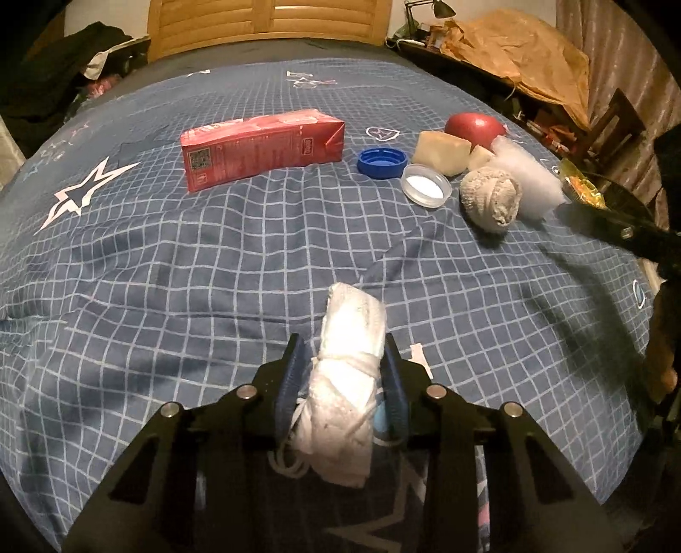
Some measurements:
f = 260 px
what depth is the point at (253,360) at 10.0 centimetres.
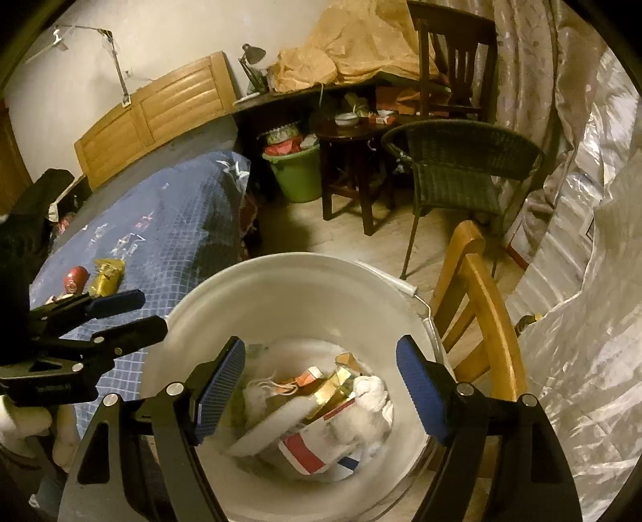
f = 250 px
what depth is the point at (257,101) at 97.8 centimetres.
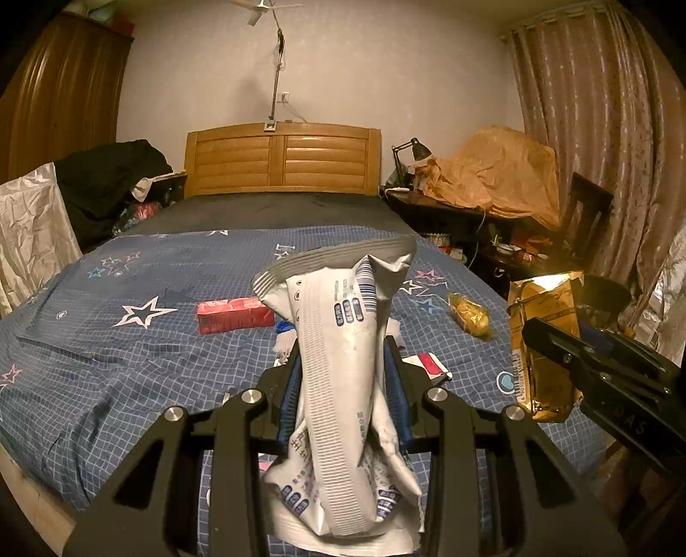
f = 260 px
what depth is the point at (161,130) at 144.3 centimetres.
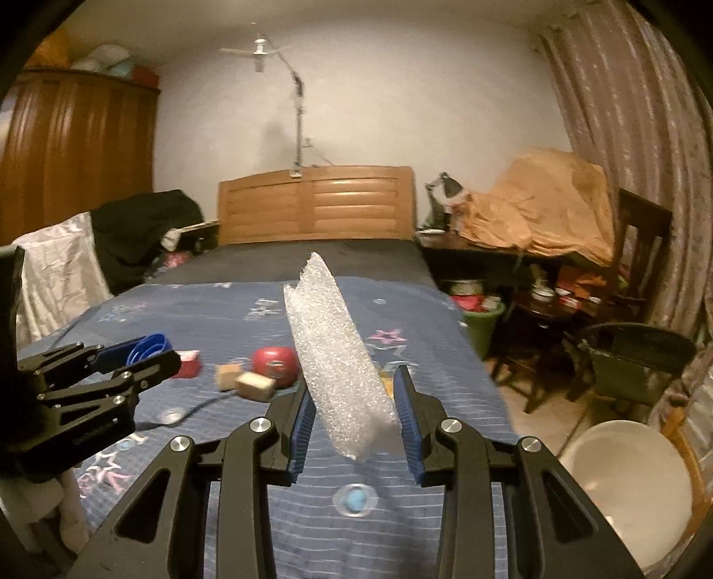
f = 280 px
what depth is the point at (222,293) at 89.6 centimetres.
